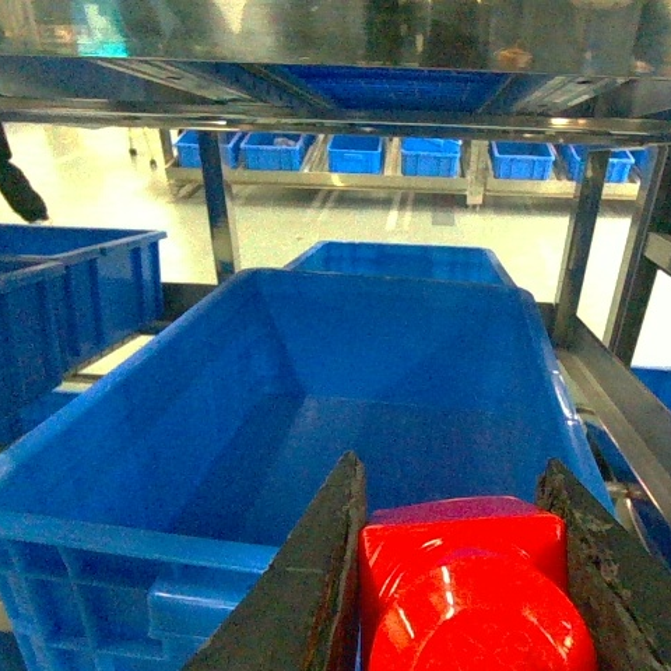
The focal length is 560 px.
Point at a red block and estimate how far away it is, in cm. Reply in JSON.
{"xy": [466, 589], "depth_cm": 6.6}
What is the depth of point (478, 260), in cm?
100.4
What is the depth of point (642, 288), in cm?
96.8
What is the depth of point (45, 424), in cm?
32.7
